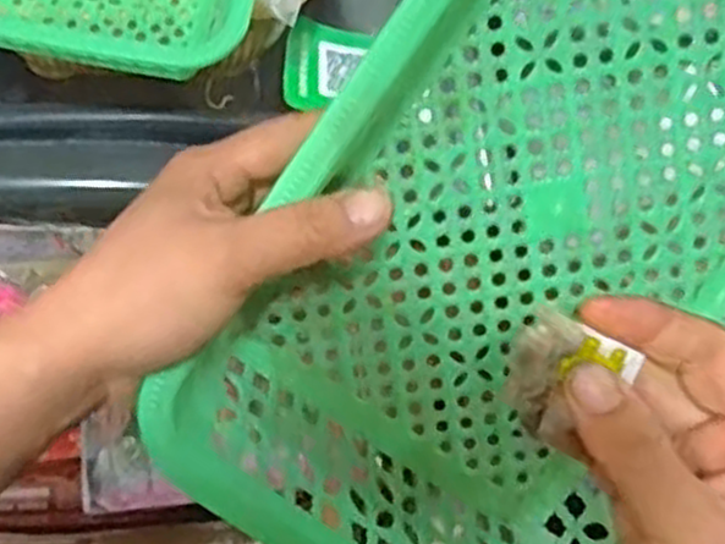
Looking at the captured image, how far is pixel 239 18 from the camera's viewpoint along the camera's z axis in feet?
1.623

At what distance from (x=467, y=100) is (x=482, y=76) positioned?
0.011 meters

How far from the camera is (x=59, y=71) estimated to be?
0.654 m

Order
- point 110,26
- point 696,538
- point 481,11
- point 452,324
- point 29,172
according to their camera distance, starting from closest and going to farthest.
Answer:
point 696,538, point 481,11, point 452,324, point 110,26, point 29,172

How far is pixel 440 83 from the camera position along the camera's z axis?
1.249 ft

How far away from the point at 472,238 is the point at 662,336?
0.335 ft

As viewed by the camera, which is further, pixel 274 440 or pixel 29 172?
pixel 29 172

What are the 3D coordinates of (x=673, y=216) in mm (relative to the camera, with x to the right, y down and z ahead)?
(128, -25, 416)

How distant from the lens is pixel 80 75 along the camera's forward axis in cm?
65.7

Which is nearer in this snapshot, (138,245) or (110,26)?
(138,245)

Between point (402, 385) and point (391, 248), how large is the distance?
6.3cm

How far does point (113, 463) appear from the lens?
720mm

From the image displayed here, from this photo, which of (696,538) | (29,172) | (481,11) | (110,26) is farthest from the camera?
(29,172)

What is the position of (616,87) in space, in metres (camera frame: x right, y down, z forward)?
(0.102, -0.077, 0.396)

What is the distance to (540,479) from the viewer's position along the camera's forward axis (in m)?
0.447

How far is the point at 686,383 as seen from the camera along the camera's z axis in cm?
32.5

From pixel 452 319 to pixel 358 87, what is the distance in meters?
0.140

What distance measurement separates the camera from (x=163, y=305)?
0.963 feet

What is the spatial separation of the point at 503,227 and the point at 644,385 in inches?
3.93

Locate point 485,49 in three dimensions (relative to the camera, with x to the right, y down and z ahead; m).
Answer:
(0.049, -0.090, 0.379)

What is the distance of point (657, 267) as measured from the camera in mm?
421

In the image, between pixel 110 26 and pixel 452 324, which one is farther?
pixel 110 26

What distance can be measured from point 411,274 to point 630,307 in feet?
0.354
